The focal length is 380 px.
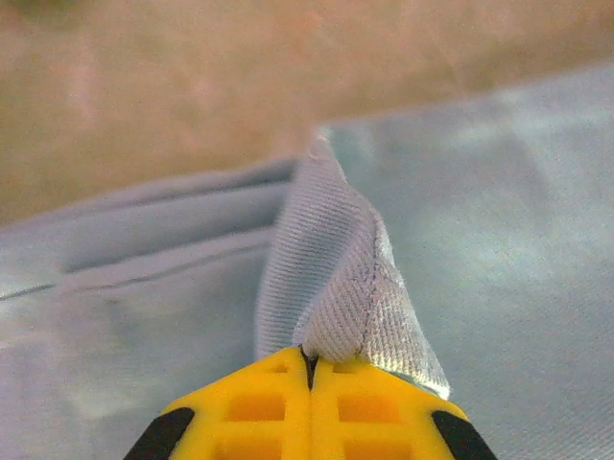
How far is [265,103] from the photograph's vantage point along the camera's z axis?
0.155 metres

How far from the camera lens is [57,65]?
167mm

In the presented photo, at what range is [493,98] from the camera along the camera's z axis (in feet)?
0.470

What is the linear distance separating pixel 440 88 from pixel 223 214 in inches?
3.81

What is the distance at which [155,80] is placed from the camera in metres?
0.161

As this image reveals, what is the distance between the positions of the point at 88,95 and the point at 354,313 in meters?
0.155

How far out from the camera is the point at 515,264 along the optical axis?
0.447ft

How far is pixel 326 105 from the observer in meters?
0.152

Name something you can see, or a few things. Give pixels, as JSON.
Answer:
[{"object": "trousers", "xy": [331, 278]}]

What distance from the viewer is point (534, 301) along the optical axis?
132 millimetres

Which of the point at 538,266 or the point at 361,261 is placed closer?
the point at 361,261

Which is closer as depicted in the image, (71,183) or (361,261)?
(361,261)

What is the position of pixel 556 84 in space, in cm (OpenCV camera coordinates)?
(9.4, -5.5, 14.0)

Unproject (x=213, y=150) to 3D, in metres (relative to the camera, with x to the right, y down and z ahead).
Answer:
(-0.039, -0.033, 0.158)

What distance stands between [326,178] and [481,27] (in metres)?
0.091

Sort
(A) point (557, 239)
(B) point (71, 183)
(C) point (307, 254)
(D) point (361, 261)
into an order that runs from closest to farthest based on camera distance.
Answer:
(D) point (361, 261) < (C) point (307, 254) < (A) point (557, 239) < (B) point (71, 183)

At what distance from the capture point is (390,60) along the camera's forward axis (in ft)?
0.486

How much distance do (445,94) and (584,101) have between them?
5.0 cm
